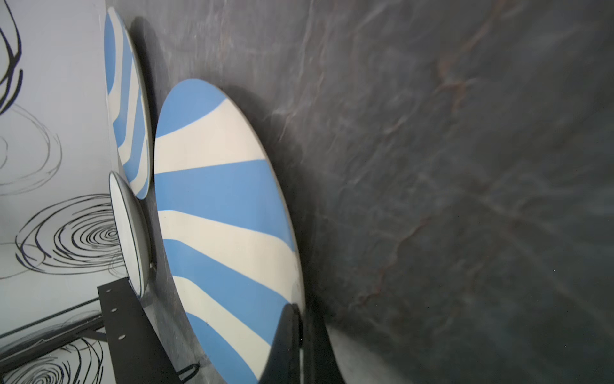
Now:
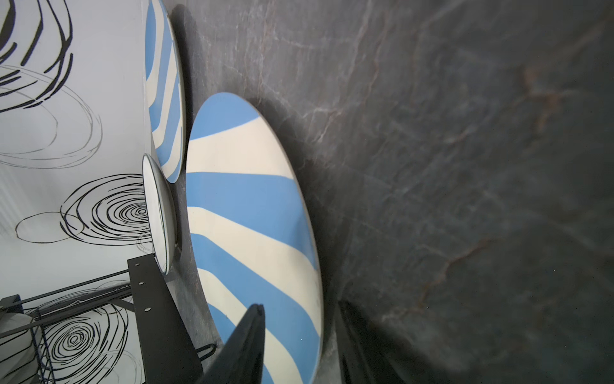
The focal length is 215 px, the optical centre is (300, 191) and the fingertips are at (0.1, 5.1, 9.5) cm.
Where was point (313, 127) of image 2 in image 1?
[272, 129]
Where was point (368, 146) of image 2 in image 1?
[322, 143]
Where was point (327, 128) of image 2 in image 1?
[285, 129]
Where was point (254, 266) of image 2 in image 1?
[232, 263]
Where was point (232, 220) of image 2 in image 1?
[207, 218]
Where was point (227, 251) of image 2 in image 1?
[203, 253]
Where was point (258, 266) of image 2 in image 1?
[236, 262]
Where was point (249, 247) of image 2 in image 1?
[226, 244]
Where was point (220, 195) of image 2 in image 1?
[192, 193]
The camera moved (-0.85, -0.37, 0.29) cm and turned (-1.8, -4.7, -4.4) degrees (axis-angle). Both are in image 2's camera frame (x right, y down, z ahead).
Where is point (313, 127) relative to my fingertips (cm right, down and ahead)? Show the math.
In image 1: (272, 129)
Lens distortion: small
Corrected for the turn = (272, 129) rotated by (1.8, 4.7, 4.4) degrees = (295, 121)
Parallax in x = 295 - 313 = -18 px
Pixels from centre = 295 - 300 = -5 px
Depth = (focal length * move right - pixels from centre * move ahead) / parallax = (215 * (-0.85) - (-5) * 0.29) / (-18) = (-182.75 - (-1.45)) / (-18) = -181.3 / (-18) = 10.1 cm
Right of the camera ≈ 0.6 cm
Down from the camera ≈ -2.8 cm
From the fingertips = (right, down, depth) - fingertips = (0.6, -2.8, 10.1) - (0.1, 5.1, 9.5) = (0.5, -7.9, 0.6) cm
Between the fingers? no
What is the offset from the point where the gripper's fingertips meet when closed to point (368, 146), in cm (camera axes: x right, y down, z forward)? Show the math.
In image 1: (322, 143)
Lens distortion: small
Corrected for the turn = (322, 143) rotated by (1.8, 4.7, 4.4) degrees = (344, 138)
Parallax in x = 344 - 368 = -24 px
Pixels from centre = 344 - 300 = 44 px
Depth = (focal length * move right - pixels from centre * move ahead) / parallax = (215 * (-0.85) - 44 * 0.29) / (-24) = (-182.75 - 12.76) / (-24) = -195.51 / (-24) = 8.1 cm
Right of the camera = (x - centre x) * depth / focal length = (368 - 300) * 8.1 / 215 = 2.6 cm
Down from the camera = (y - centre y) * depth / focal length = (146 - 191) * 8.1 / 215 = -1.7 cm
From the fingertips = (right, down, depth) - fingertips = (2.6, -1.7, 8.1) - (0.1, 5.1, 9.5) = (2.5, -6.8, -1.4) cm
Between the fingers? no
